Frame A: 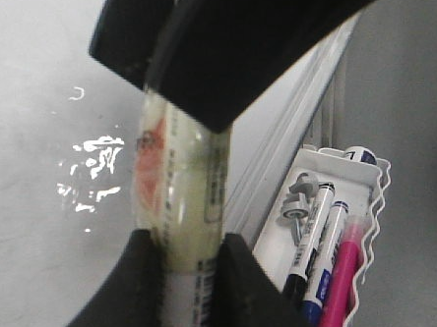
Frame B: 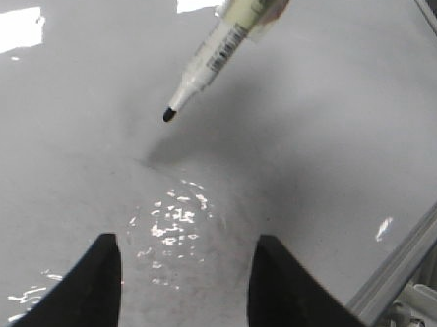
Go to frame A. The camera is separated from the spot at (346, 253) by four hundred thirteen millimetres.
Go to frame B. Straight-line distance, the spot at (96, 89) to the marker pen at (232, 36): seventy-six millimetres.
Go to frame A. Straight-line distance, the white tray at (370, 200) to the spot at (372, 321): eight hundred twenty-five millimetres.
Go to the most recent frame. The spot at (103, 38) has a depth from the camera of two hundred fifty-eight millimetres.
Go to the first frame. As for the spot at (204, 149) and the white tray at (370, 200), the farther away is the white tray at (370, 200).
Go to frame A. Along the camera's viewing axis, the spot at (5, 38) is one hundred eighty-six millimetres out.
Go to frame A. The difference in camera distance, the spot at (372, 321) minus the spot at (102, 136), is one thousand eight millimetres.
